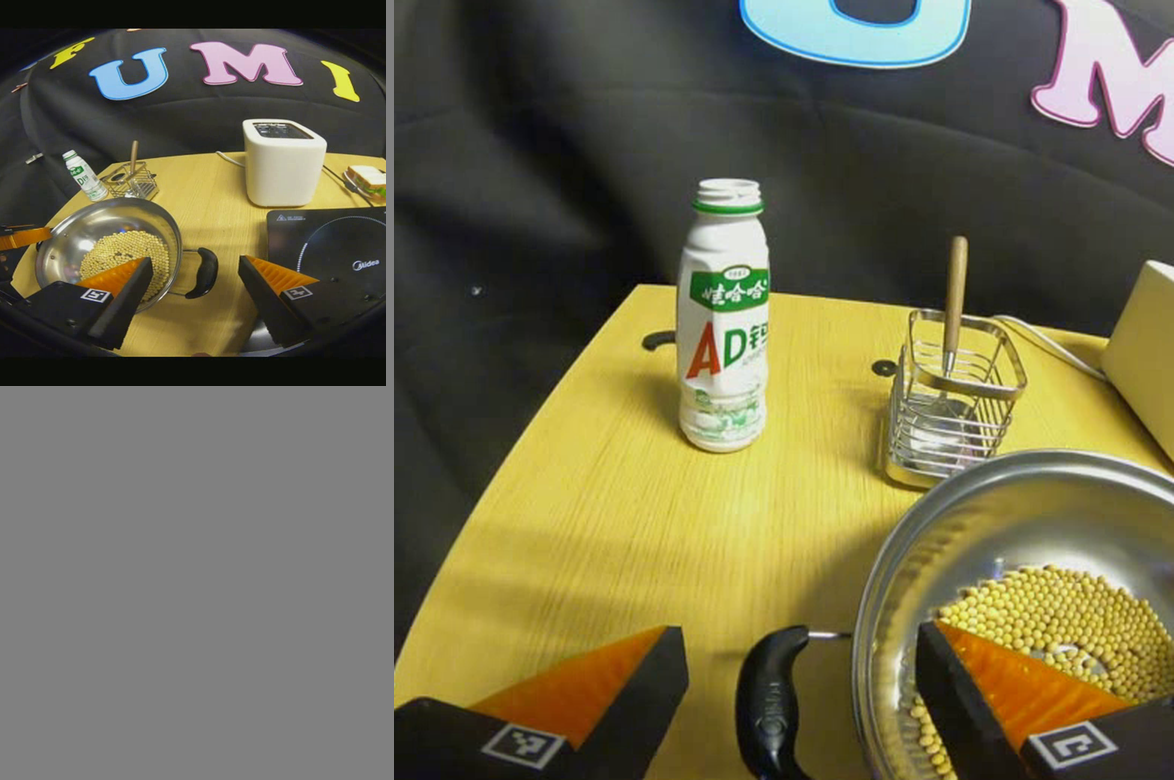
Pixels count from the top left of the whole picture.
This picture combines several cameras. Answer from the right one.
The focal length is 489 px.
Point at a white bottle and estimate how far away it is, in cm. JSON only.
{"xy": [722, 316], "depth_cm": 26.4}
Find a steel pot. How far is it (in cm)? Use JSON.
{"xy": [1042, 512], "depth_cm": 26.4}
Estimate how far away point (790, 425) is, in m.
0.37
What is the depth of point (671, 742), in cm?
16.9
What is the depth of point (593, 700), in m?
0.09
